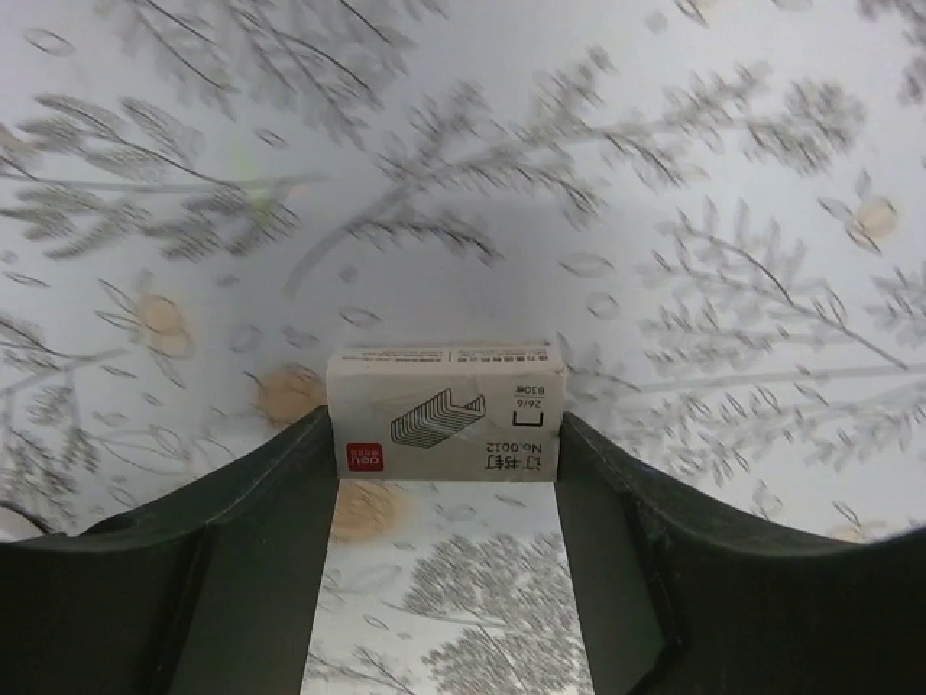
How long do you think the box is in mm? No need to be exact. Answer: 55 mm
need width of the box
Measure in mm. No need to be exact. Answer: 34 mm
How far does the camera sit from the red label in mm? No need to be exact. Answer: 142 mm
